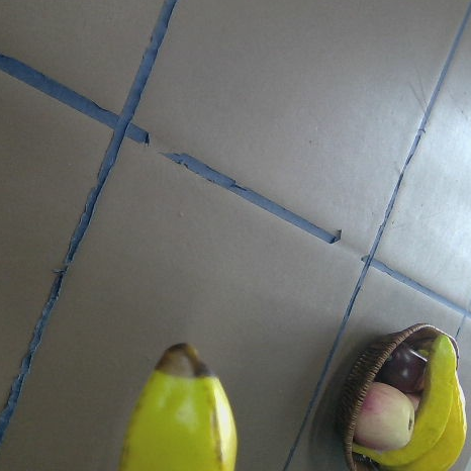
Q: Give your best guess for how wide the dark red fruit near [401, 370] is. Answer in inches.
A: 2.0
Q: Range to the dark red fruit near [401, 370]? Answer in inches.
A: 23.4
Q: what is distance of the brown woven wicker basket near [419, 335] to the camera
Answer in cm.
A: 62.8
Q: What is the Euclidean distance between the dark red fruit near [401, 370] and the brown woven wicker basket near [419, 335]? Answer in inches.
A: 2.5
